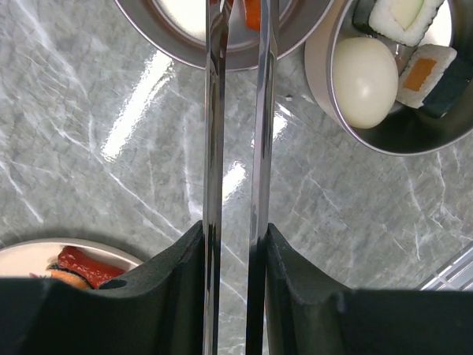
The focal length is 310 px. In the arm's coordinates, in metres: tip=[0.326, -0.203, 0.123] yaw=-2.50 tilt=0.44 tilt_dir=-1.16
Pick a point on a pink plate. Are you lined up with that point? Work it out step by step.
Pink plate: at (22, 254)
Going straight down, the gripper lands at: (229, 153)
Error right in the picture ≈ -0.181 m
Error up in the picture ≈ -0.083 m
Picture right, in the arm's axes = (cos(yaw), sin(yaw)) = (cos(-2.50), sin(-2.50)) = (-0.801, -0.598)
Picture up, in the arm's axes = (-sin(yaw), cos(yaw)) = (0.598, -0.801)
Move = error right × picture right + error up × picture up = -0.181 × (-0.801, -0.598) + (-0.083) × (0.598, -0.801) = (0.095, 0.175) m
Goal = tip + move = (0.326, -0.203) + (0.095, 0.175) = (0.421, -0.028) m
Distance to move = √(0.095² + 0.175²) = 0.199 m
Lined up (within 0.02 m)? 0.199 ≥ 0.02, so no
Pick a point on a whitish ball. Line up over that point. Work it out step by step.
Whitish ball: at (365, 71)
Going straight down, the gripper lands at: (229, 153)
Error right in the picture ≈ 0.081 m
Error up in the picture ≈ 0.065 m
Picture right, in the arm's axes = (cos(yaw), sin(yaw)) = (cos(-2.50), sin(-2.50)) = (-0.801, -0.598)
Picture up, in the arm's axes = (-sin(yaw), cos(yaw)) = (0.598, -0.801)
Move = error right × picture right + error up × picture up = 0.081 × (-0.801, -0.598) + 0.065 × (0.598, -0.801) = (-0.026, -0.101) m
Goal = tip + move = (0.326, -0.203) + (-0.026, -0.101) = (0.300, -0.304) m
Distance to move = √((-0.026)² + (-0.101)²) = 0.104 m
Lined up before moving (within 0.02 m)? 0.104 ≥ 0.02, so no
